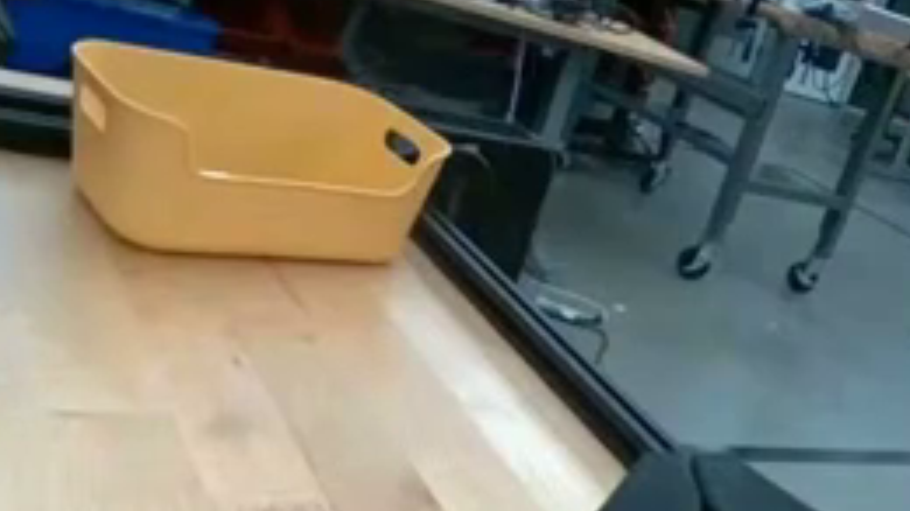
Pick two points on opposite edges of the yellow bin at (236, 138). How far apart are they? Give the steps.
Actual span: about 19.7 cm
Opposite edges: (74, 136), (426, 194)
Span in pixels = sqrt((426 - 74)^2 + (194 - 136)^2) = 357 px
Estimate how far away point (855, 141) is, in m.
4.373
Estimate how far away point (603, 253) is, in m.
3.943
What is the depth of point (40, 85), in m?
0.756
